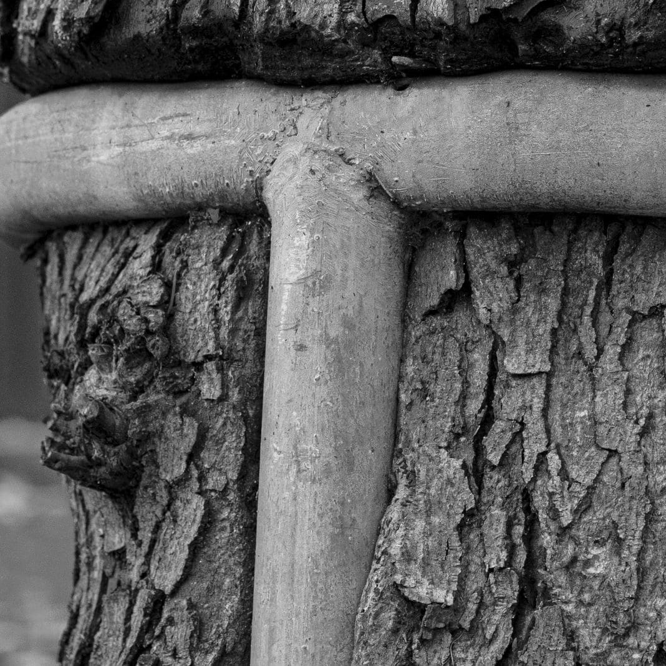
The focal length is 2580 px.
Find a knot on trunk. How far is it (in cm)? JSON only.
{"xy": [110, 392], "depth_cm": 82.6}
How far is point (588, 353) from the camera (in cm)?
78.6
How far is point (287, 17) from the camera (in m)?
0.80
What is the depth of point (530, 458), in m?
0.78
